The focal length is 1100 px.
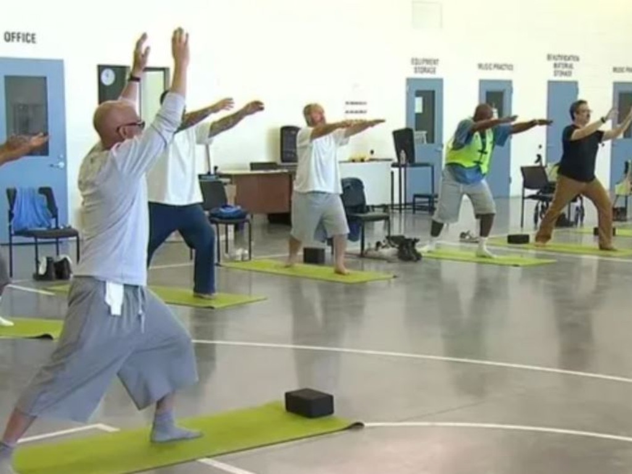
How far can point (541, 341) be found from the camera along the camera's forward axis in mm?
7289

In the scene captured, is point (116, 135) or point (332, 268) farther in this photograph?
point (332, 268)

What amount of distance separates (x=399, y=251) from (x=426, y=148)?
752 cm

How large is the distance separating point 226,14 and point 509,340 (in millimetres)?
9584

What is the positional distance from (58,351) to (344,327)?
3655 mm

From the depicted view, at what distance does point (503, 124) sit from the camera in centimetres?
1165

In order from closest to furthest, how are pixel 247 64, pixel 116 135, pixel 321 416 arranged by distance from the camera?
pixel 116 135, pixel 321 416, pixel 247 64

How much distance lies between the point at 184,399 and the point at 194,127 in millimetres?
3233

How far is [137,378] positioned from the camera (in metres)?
4.62

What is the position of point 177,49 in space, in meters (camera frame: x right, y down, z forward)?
(-0.54, -0.73, 4.29)

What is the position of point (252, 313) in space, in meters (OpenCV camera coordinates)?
(-0.49, 0.58, 8.42)

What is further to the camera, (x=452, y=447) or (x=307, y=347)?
(x=307, y=347)

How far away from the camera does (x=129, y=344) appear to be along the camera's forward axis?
4.46m

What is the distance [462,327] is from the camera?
7.81 meters

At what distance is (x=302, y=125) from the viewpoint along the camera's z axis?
17.0 m

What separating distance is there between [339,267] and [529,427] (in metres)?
5.25

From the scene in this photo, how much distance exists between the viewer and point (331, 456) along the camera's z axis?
473cm

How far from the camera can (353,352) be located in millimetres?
6965

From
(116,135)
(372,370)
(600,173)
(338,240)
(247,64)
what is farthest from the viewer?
(600,173)

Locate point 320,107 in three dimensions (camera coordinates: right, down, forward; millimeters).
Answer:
(37, -1193, 10164)

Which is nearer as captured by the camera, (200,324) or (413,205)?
(200,324)

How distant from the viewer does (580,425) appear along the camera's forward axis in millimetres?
5219

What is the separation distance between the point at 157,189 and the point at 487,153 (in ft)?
14.6
